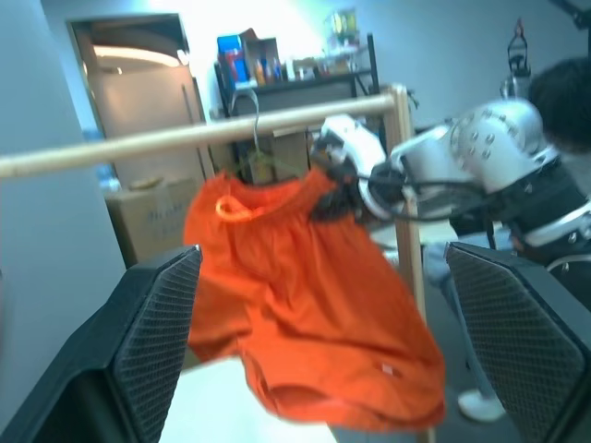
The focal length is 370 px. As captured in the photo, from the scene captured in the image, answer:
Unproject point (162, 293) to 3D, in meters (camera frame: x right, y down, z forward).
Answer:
(-0.028, 0.015, 0.075)

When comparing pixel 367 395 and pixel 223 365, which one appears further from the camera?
pixel 223 365

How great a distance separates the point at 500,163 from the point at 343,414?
0.271 m

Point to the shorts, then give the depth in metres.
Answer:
(310, 304), 0.457 metres

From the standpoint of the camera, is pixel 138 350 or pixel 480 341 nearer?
pixel 138 350

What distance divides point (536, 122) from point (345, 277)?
0.253m

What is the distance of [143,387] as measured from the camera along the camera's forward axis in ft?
0.216

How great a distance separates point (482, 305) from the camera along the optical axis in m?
0.087

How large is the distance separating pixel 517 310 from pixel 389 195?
0.300 m

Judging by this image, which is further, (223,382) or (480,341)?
(223,382)

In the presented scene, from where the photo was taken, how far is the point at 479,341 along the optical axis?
8.9 centimetres

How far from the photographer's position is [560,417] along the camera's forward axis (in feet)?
0.210

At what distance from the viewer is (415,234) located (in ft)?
1.505

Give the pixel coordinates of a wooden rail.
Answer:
(186, 138)

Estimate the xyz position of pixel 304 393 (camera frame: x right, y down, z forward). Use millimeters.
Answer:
(7, 177, 373)

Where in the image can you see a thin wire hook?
[255, 115]

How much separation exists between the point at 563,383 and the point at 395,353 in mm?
375

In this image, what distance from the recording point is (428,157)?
1.108 feet

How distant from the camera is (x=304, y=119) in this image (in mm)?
474

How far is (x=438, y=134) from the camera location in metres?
0.335
